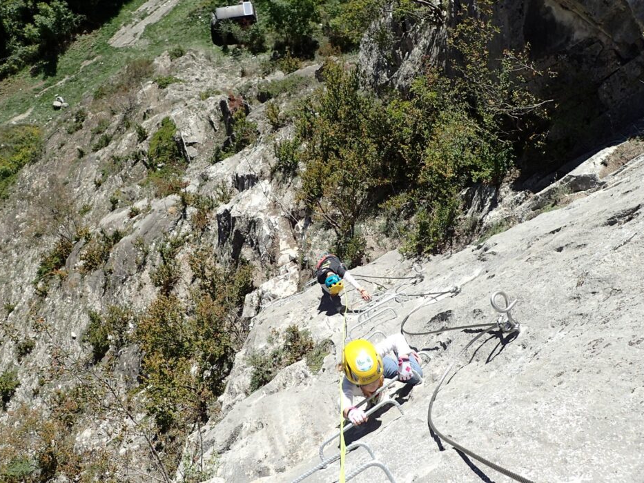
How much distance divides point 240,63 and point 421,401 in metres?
30.5

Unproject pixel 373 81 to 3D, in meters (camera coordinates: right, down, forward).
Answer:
(1.89, -5.82, 16.82)

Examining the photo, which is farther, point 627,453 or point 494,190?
point 494,190

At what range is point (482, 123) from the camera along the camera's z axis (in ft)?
37.0

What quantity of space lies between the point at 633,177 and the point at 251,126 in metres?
17.2

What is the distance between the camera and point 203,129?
25.3 metres

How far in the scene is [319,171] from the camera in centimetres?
1432

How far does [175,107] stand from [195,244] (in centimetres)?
1301

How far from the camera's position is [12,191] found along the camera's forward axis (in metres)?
30.2

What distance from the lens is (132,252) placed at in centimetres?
1938

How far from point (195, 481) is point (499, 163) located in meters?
8.97

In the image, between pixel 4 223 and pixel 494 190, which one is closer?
pixel 494 190

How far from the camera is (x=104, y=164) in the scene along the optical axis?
87.5 ft

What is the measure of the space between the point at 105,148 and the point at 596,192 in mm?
27088

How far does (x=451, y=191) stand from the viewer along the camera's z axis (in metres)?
11.2

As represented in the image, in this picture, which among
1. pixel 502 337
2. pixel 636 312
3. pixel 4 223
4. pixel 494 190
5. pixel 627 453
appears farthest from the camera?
pixel 4 223

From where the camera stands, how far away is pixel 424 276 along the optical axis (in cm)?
899

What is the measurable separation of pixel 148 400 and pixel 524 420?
1074 cm

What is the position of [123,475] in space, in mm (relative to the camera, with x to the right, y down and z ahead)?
(-4859, 5731, 11376)

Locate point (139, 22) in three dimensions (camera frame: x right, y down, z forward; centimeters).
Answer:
(-1539, -1845, 3913)

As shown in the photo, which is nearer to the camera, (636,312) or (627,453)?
(627,453)

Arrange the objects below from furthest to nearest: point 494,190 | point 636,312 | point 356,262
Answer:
1. point 356,262
2. point 494,190
3. point 636,312

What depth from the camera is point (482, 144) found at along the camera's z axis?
427 inches
